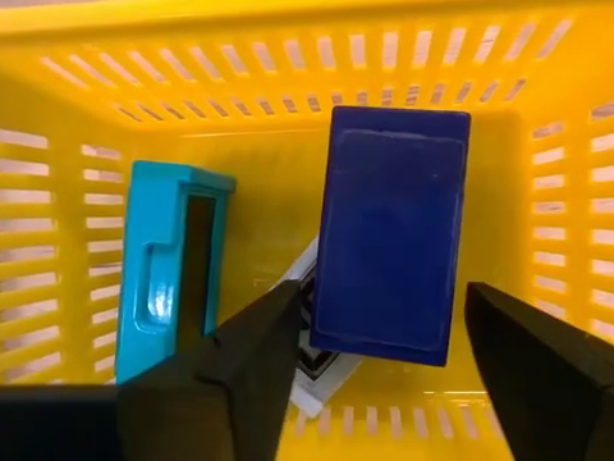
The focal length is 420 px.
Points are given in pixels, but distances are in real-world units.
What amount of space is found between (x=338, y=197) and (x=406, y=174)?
1.6cm

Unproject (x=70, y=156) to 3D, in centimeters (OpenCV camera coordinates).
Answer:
(-6.5, -2.0, 12.0)

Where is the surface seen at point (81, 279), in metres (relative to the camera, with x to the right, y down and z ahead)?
(-0.063, 0.014, 0.122)

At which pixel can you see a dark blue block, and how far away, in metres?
[389,231], 0.093 metres

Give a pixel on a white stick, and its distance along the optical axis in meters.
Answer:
(315, 365), 0.119 meters

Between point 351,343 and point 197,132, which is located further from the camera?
point 197,132

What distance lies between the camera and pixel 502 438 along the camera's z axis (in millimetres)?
107

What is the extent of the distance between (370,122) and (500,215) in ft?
0.187

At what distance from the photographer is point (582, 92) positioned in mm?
94

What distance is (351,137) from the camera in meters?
0.095

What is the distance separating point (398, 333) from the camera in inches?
3.65

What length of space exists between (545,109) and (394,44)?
5.3 cm

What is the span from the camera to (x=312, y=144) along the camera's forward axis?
5.20 inches

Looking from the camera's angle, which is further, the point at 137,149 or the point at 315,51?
the point at 137,149

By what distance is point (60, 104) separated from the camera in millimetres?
114

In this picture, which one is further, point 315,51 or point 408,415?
point 408,415

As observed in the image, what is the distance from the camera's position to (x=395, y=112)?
94mm

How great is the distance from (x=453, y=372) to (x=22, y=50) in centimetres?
13.8

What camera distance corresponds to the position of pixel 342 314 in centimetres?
9.5
